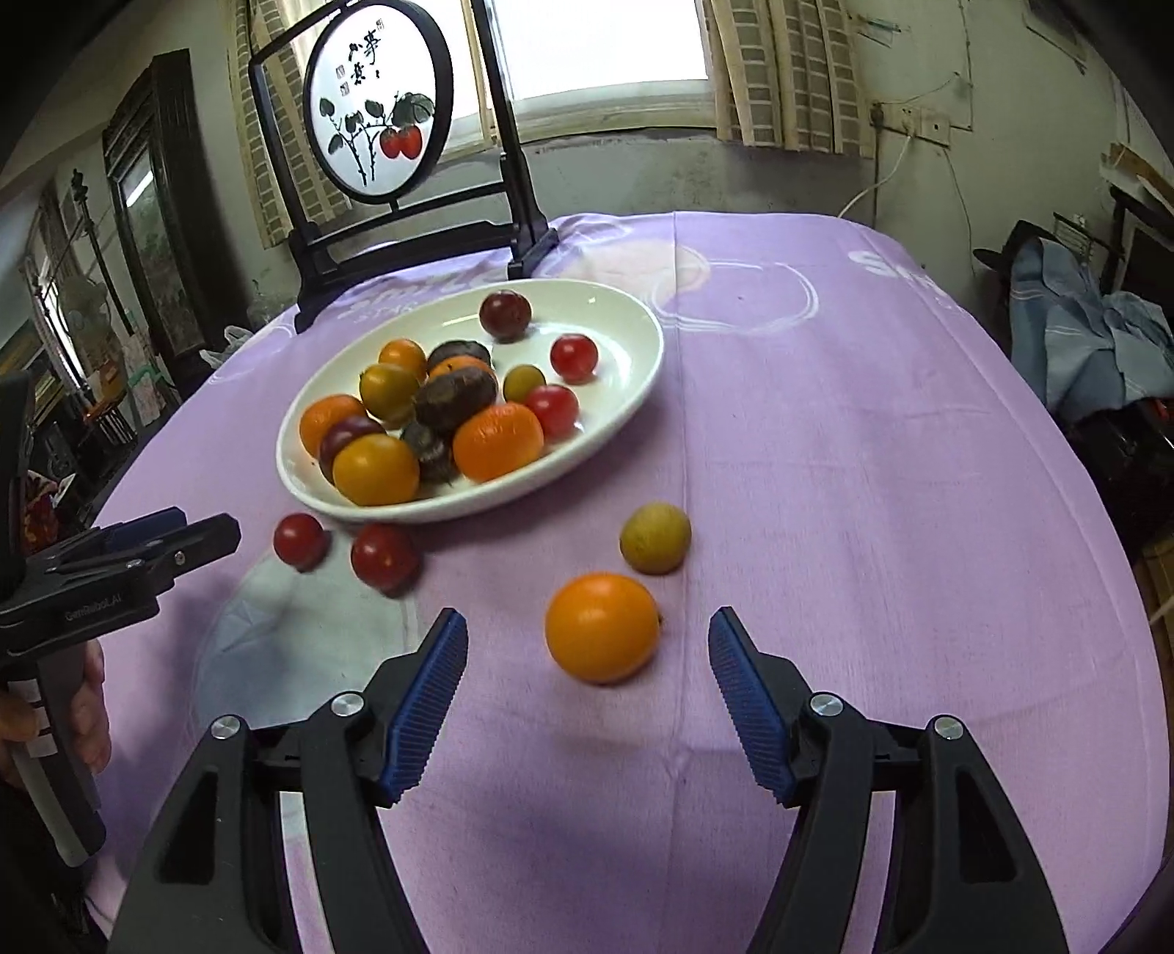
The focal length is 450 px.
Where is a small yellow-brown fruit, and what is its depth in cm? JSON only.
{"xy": [656, 537], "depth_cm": 17.0}
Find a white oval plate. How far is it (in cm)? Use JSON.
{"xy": [624, 366], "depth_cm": 27.0}
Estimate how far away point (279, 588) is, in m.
0.20
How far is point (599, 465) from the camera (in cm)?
22.8
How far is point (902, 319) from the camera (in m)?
0.28
